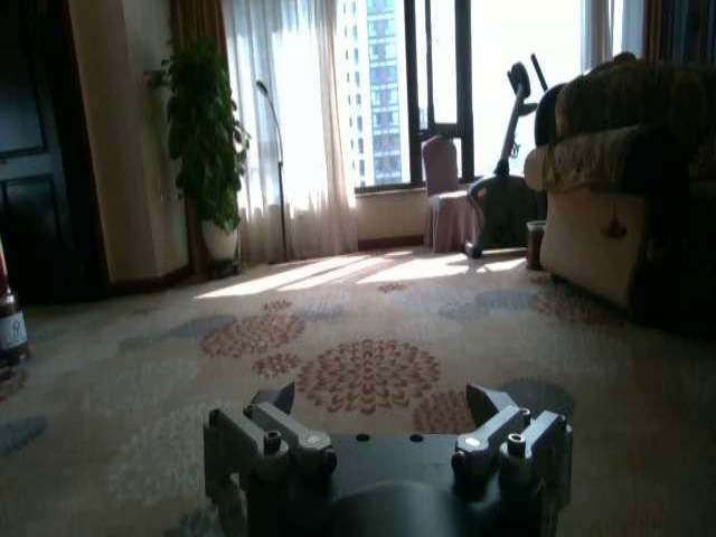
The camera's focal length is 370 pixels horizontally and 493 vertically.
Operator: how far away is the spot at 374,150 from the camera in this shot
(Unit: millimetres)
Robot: 4229 mm
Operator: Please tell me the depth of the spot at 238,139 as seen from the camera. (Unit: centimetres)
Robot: 356.1 cm
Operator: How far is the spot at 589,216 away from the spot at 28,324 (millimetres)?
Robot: 3681 mm
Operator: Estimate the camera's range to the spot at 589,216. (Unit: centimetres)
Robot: 192.6 cm
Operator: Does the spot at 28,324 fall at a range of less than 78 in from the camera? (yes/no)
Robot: no
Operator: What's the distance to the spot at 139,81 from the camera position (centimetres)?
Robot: 308.9 cm
